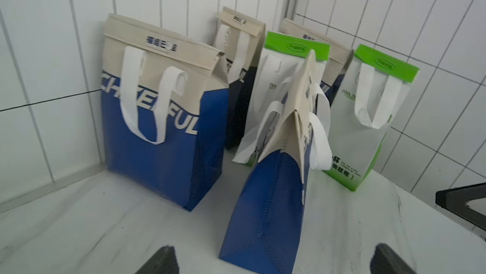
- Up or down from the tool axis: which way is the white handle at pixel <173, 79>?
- down
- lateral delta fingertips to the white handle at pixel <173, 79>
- left 12.7 cm
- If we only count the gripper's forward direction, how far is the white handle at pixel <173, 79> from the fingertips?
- 27.3 cm
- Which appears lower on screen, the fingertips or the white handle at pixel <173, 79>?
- the fingertips
